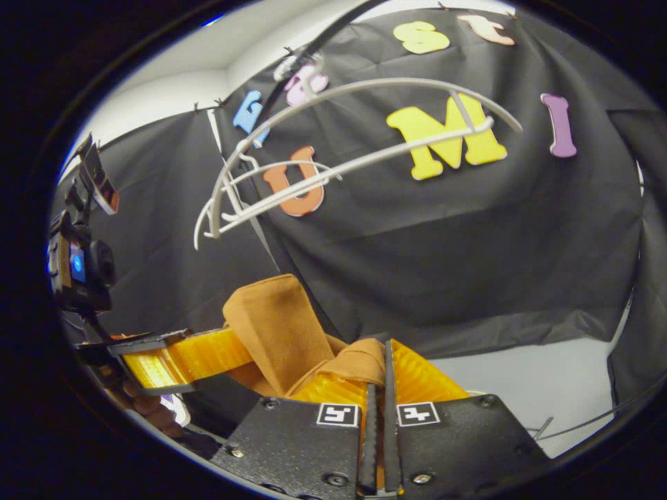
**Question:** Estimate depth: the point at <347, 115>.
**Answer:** about 0.702 m

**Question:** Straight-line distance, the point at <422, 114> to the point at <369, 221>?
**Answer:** about 0.500 m

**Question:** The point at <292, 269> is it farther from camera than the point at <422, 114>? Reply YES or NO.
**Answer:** YES

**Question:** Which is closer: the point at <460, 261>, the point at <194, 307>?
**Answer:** the point at <460, 261>

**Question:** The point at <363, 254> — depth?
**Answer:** about 0.941 m

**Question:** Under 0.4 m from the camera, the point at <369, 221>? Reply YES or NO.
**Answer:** NO

